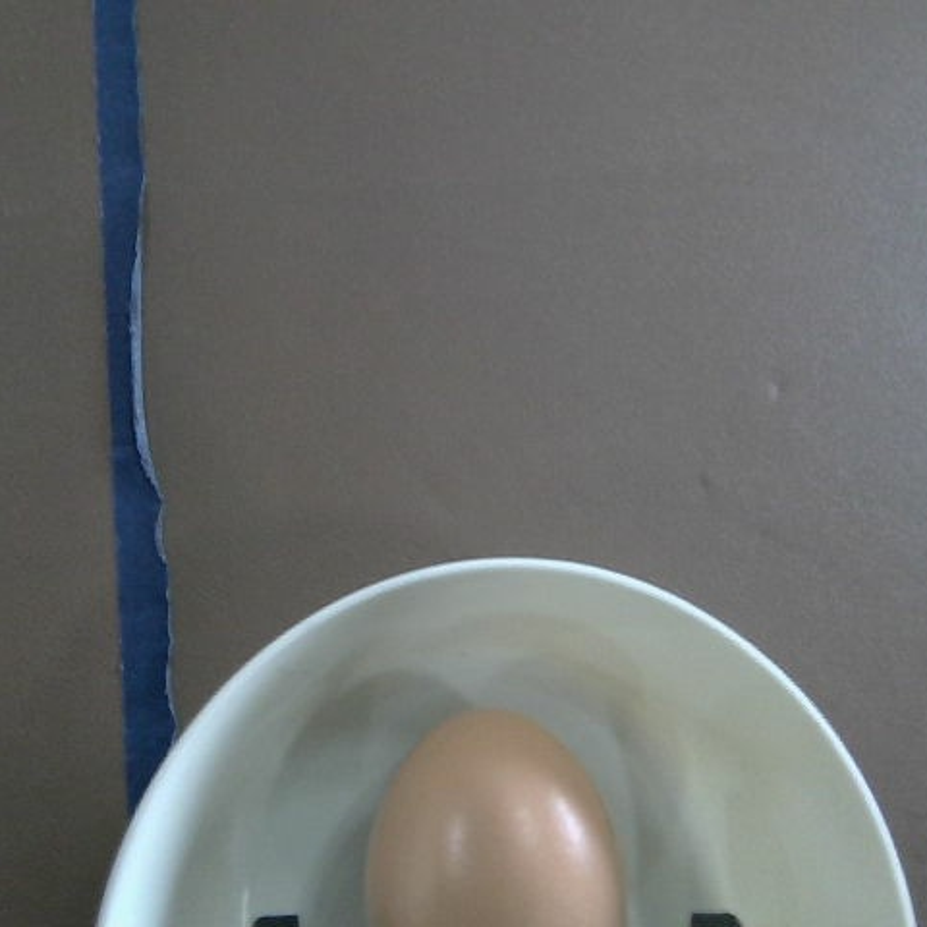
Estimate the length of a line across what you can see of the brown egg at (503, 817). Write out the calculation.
Physical span ~ 4.2 cm
Opposite edges: (377, 817), (609, 817)
Span in pixels = 609 - 377 = 232 px
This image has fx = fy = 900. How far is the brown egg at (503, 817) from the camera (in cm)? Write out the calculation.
Depth = focal length * physical span / span in pixels = 900 * 4.2 / 232 = 16.3 cm
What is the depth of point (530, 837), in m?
0.150
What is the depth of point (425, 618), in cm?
16.6
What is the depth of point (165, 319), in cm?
19.5
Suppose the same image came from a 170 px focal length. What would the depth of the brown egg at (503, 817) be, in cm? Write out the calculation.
Depth = focal length * physical span / span in pixels = 170 * 4.2 / 232 = 3.1 cm
